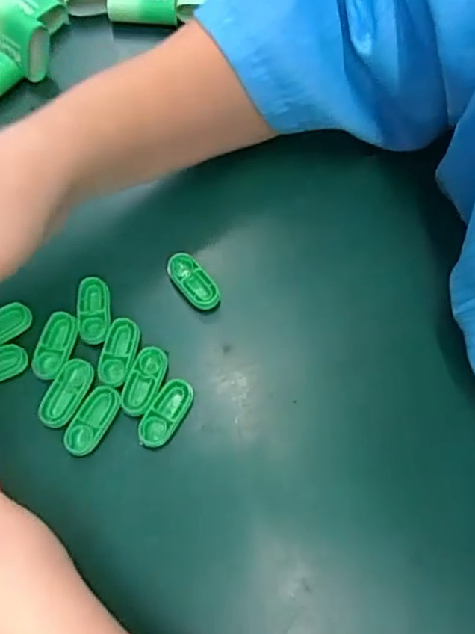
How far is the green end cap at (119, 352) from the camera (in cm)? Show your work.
Edges: (130, 319), (107, 385)
Real size ≈ 3.5 cm
Size in pixels = sqrt((130 - 107)^2 + (385 - 319)^2) = 70 px
Focal length ≈ 570 px
Depth = focal length * real size / size in pixels = 570 * 3.5 / 70 = 28.5 cm
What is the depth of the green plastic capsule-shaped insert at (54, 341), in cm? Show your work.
Edges: (69, 312), (41, 379)
Real size ≈ 3.6 cm
Size in pixels = sqrt((69 - 41)^2 + (379 - 312)^2) = 73 px
Depth = focal length * real size / size in pixels = 570 * 3.6 / 73 = 28.1 cm
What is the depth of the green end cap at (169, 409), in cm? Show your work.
Edges: (187, 381), (144, 447)
Real size ≈ 3.8 cm
Size in pixels = sqrt((187 - 144)^2 + (447 - 381)^2) = 79 px
Depth = focal length * real size / size in pixels = 570 * 3.8 / 79 = 27.4 cm
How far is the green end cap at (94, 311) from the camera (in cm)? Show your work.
Edges: (91, 276), (96, 346)
Real size ≈ 3.5 cm
Size in pixels = sqrt((96 - 91)^2 + (346 - 276)^2) = 70 px
Depth = focal length * real size / size in pixels = 570 * 3.5 / 70 = 28.5 cm
